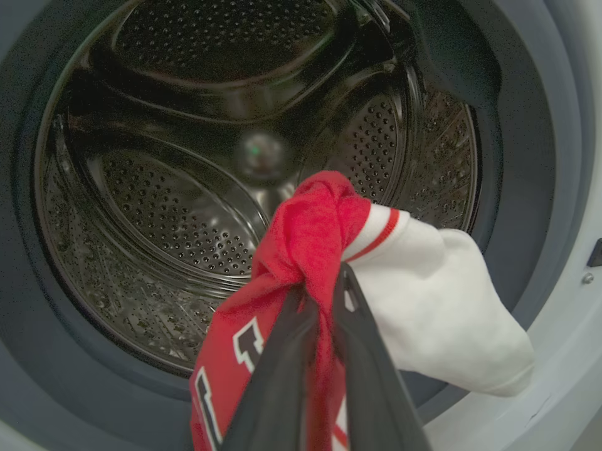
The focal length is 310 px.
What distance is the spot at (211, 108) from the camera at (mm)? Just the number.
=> 393
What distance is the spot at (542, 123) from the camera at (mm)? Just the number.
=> 142
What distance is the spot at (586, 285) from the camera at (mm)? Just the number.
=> 201
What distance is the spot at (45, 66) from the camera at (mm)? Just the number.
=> 120
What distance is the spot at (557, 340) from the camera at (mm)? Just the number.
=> 220
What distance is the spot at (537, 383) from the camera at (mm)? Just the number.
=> 236
